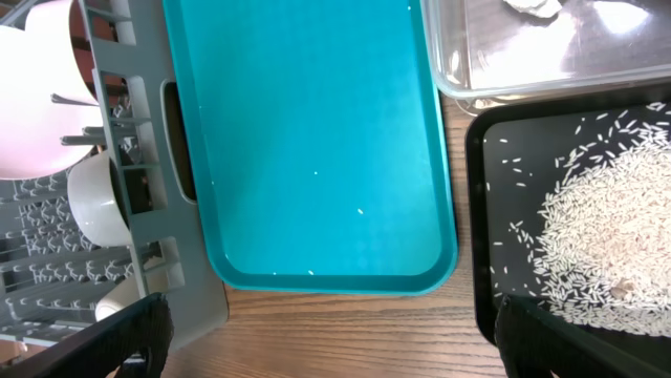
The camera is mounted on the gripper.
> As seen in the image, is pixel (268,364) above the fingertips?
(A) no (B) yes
(A) no
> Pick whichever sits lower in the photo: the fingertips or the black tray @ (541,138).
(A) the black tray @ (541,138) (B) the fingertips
(B) the fingertips
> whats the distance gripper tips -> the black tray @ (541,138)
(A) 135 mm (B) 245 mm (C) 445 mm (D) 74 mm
(B) 245 mm
